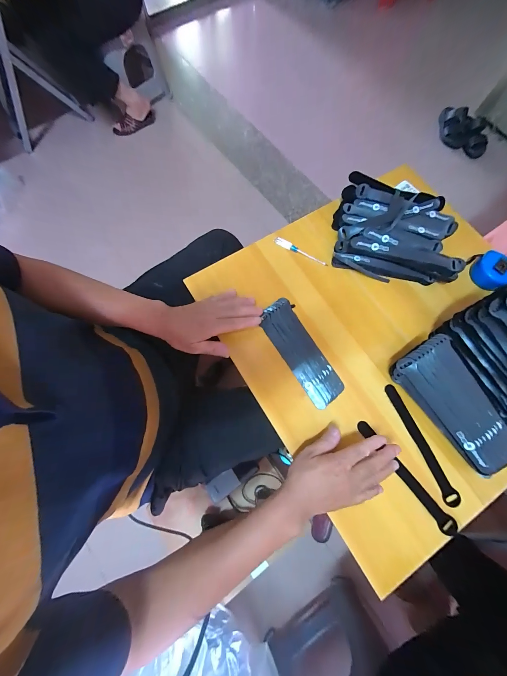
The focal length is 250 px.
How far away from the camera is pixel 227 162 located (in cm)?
129.2

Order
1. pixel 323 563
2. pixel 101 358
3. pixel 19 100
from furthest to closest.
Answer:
1. pixel 19 100
2. pixel 323 563
3. pixel 101 358

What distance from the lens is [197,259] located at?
535 millimetres

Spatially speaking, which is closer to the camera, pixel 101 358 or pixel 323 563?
pixel 101 358

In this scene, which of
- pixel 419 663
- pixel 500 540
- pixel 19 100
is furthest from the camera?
pixel 19 100

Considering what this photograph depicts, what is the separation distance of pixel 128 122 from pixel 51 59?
0.335 metres

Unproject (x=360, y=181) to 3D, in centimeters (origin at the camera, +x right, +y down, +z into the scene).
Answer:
(21.9, -32.1, 50.4)

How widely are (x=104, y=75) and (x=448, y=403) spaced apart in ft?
5.812

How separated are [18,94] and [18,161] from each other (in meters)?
0.256

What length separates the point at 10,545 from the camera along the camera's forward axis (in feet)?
0.586

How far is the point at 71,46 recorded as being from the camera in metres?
1.038

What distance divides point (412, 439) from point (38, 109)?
191.2 cm

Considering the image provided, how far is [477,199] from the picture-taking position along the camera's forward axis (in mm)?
1232

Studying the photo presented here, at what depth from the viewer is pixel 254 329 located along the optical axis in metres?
0.458

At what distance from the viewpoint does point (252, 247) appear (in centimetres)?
50.1

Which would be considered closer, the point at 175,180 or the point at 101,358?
the point at 101,358

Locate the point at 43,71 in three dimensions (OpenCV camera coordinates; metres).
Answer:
(-0.926, -1.173, 1.082)

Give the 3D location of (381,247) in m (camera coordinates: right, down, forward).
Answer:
(0.237, -0.168, 0.457)

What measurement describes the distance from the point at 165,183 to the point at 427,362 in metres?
1.478

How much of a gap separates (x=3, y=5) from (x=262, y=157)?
111.8 cm

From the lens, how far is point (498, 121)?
4.089 ft

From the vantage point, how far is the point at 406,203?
1.591ft

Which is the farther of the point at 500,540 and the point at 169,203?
the point at 169,203
